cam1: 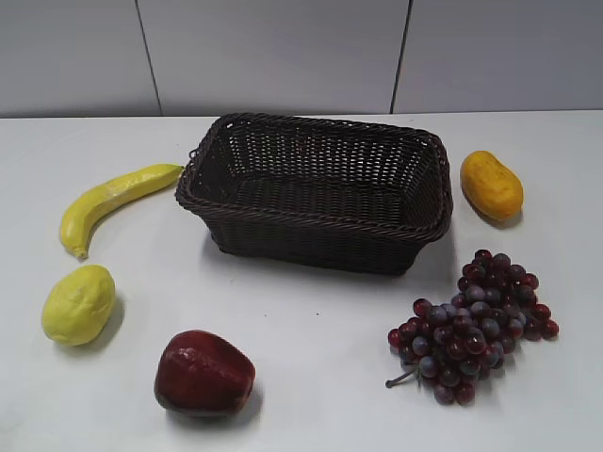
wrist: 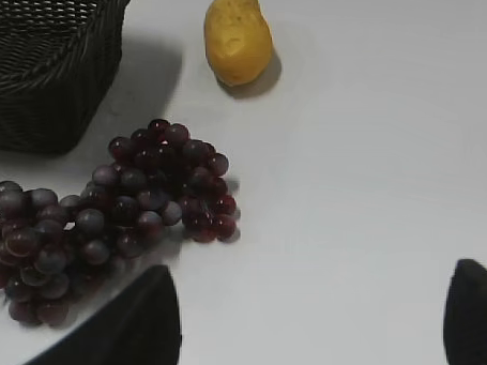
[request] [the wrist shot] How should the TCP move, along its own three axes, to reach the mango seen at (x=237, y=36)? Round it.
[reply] left by 2 in, up by 1 in, forward by 14 in
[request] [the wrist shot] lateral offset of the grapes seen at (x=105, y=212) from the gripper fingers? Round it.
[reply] left by 5 in
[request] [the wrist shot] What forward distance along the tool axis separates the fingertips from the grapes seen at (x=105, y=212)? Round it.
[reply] roughly 7 in
